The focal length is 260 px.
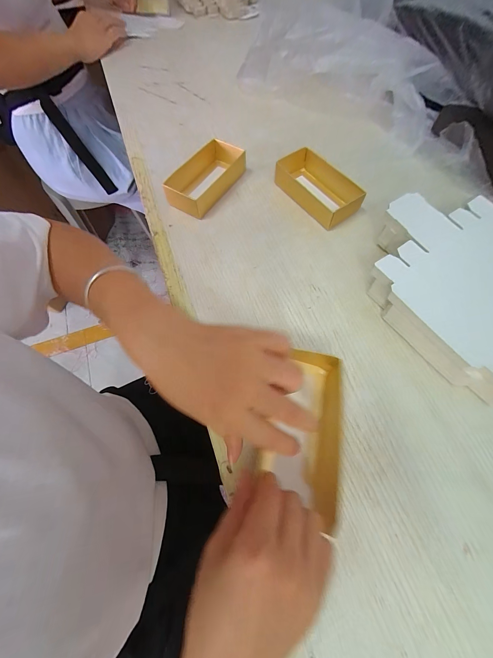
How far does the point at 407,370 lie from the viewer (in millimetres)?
257

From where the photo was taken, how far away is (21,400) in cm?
19.1

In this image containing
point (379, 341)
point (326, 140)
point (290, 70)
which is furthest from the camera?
point (326, 140)

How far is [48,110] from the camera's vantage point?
0.608 metres

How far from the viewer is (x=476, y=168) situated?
1.085 feet

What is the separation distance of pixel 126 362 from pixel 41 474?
0.950 m

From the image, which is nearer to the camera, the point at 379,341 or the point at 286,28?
the point at 379,341

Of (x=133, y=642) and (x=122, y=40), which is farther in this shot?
(x=122, y=40)

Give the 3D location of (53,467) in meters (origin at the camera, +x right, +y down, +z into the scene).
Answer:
(-0.149, 0.107, 0.199)

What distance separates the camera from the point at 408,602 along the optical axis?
0.189 metres

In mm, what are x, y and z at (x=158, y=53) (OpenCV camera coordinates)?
(-174, -547, 512)

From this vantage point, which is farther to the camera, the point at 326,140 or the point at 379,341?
the point at 326,140

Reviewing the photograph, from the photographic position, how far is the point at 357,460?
227 millimetres

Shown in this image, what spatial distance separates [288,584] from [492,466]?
0.209 metres

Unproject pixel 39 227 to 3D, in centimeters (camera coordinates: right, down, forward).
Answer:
(-19.5, -9.5, 24.3)

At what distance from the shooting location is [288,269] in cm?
31.4

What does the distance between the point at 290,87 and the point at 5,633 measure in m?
0.649

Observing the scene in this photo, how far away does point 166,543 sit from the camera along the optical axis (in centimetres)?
31.8

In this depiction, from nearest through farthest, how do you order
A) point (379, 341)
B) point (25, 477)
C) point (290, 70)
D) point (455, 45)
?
point (25, 477)
point (379, 341)
point (455, 45)
point (290, 70)

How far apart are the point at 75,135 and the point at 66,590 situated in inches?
34.17

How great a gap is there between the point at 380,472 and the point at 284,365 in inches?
5.78

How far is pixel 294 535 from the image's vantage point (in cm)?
15.8

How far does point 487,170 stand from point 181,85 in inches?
20.82
